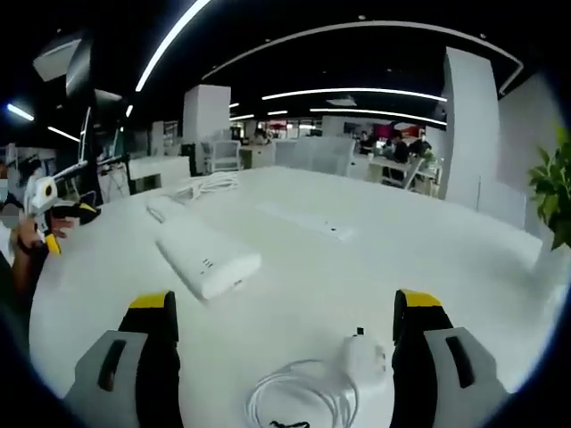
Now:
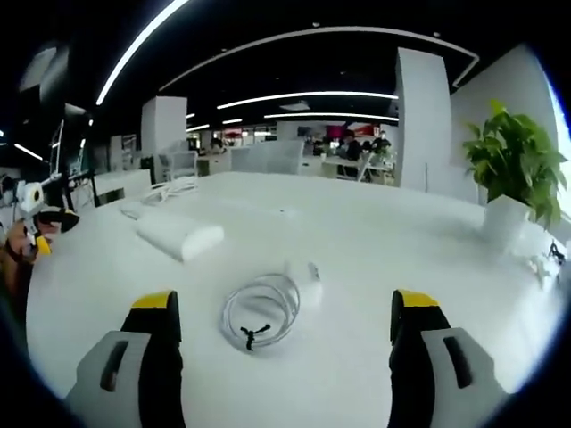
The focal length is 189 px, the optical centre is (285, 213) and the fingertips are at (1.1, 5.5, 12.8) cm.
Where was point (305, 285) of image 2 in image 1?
[368, 382]
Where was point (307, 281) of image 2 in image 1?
[371, 375]
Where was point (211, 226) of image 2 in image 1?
[245, 251]
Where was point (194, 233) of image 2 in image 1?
[221, 263]
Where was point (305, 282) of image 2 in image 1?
[368, 377]
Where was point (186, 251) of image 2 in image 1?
[209, 286]
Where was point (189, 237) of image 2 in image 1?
[214, 268]
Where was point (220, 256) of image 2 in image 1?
[254, 295]
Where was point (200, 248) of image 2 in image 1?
[227, 281]
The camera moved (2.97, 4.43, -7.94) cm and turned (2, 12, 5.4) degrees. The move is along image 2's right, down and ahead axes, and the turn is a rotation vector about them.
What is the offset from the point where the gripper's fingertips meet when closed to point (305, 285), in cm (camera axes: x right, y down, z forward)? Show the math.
Match in image 1: (368, 382)
Lens distortion: too large to triangulate
Estimated depth ≈ 18.1 cm
Right of the camera ≈ 2.1 cm
Down from the camera ≈ 7.3 cm
From the fingertips = (right, down, depth) − fingertips = (2.1, 7.3, 18.1) − (1.1, 5.5, 12.8) = (1.0, 1.8, 5.3) cm
If I closed now, would that point be between the fingertips? no
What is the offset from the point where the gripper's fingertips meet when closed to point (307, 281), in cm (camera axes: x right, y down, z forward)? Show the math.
Match in image 1: (371, 375)
Lens distortion: too large to triangulate
Estimated depth ≈ 18.7 cm
Right of the camera ≈ 2.3 cm
Down from the camera ≈ 7.1 cm
From the fingertips = (right, down, depth) − fingertips = (2.3, 7.1, 18.7) − (1.1, 5.5, 12.8) = (1.2, 1.6, 5.9) cm
If I closed now, would that point be between the fingertips? no
